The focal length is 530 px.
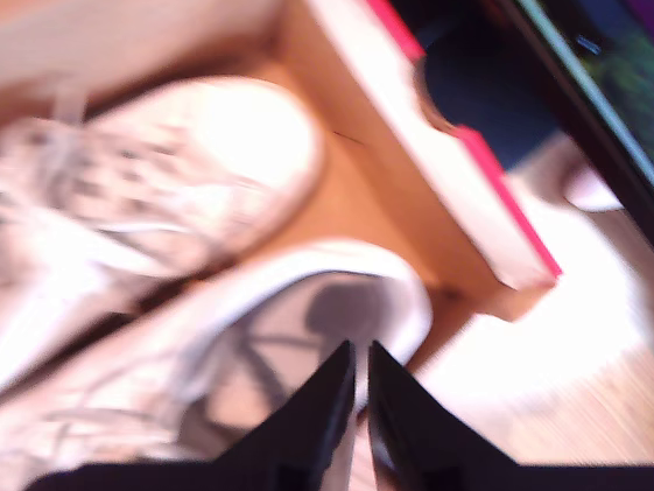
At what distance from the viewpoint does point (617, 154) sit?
0.25 m

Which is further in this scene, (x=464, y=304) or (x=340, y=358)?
(x=464, y=304)

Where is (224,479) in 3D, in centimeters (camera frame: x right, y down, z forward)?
(-1.1, 2.4, 5.6)

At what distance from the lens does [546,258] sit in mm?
231

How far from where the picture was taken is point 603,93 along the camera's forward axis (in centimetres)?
23.6

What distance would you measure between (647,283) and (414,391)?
1.201ft

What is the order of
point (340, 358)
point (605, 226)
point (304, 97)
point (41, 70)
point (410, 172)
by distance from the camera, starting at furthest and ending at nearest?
1. point (605, 226)
2. point (304, 97)
3. point (410, 172)
4. point (41, 70)
5. point (340, 358)

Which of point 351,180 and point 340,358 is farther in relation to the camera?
point 351,180

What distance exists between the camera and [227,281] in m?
0.23

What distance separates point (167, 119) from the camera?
26.1 centimetres

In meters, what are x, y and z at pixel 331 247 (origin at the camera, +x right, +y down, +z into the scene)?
(0.002, 0.001, 0.238)

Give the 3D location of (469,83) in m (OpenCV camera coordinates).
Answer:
(0.100, -0.115, 0.371)

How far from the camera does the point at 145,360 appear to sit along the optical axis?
0.21 m

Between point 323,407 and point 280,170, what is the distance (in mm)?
193

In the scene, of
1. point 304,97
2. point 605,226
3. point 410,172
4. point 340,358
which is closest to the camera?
point 340,358

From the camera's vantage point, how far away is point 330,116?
1.037 ft

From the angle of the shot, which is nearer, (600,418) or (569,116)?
(569,116)

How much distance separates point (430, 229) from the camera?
0.29 meters

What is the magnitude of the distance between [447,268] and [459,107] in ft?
0.43

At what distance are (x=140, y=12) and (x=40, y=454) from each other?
18.7 centimetres

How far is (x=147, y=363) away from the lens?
21.5cm

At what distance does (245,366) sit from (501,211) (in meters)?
0.16

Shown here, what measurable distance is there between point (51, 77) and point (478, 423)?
30.1 centimetres
